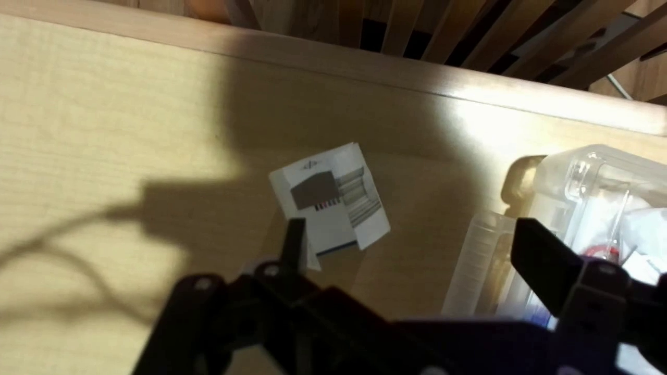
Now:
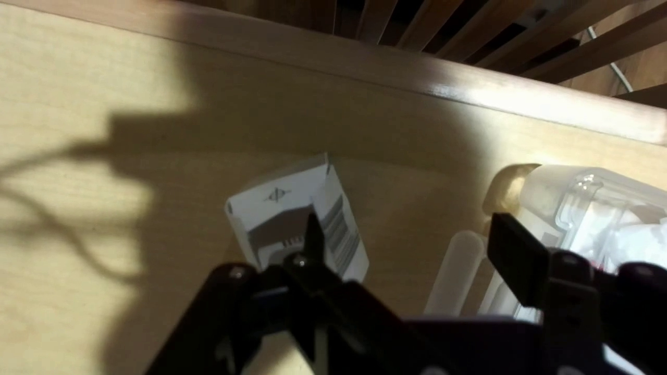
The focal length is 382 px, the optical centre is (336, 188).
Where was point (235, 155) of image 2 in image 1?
[278, 151]
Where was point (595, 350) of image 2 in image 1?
on the gripper
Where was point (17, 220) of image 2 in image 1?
[90, 210]
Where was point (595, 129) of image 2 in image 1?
[600, 123]
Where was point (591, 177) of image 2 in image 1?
[594, 154]
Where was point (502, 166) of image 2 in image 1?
[515, 158]
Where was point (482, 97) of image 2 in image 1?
[494, 97]
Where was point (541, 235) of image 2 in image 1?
[555, 214]
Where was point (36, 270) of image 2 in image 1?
[102, 255]
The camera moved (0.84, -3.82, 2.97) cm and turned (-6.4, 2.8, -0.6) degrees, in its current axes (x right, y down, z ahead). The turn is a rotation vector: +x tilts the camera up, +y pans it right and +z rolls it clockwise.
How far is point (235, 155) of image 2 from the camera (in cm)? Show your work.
In image 1: (278, 151)
Lens distortion: small
Without the rotation = (278, 151) rotated by (6.4, -2.8, 0.6) degrees = (258, 106)
Parallax in y = 106 − 155 = -49 px
Pixels from centre = 106 − 188 = -82 px
Depth = (focal length × move down − pixels from centre × move ahead) / parallax = (382 × (-3.82) − (-82) × 2.97) / (-49) = (-1459.24 − (-243.54)) / (-49) = -1215.7 / (-49) = 24.8 cm
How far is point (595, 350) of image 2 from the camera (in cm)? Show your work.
In image 1: it moves with the camera, so can't triangulate
Depth by eye ≈ 7.5 cm
